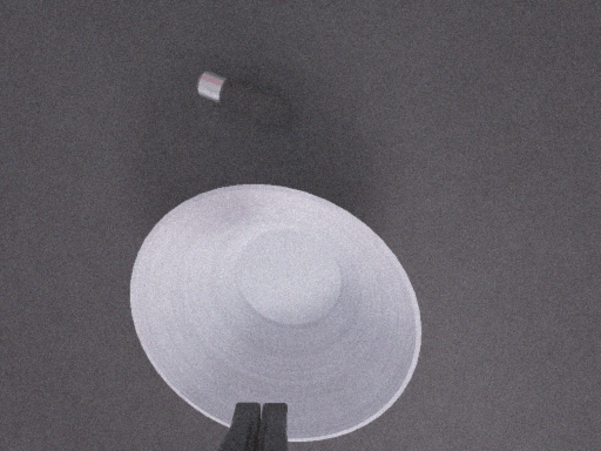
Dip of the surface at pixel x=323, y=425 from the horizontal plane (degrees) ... 63
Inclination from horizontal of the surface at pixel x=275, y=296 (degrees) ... 0
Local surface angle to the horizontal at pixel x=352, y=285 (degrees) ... 51
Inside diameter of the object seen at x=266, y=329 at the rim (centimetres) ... 12.4
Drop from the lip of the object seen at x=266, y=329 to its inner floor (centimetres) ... 4.6
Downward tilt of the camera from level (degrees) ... 68
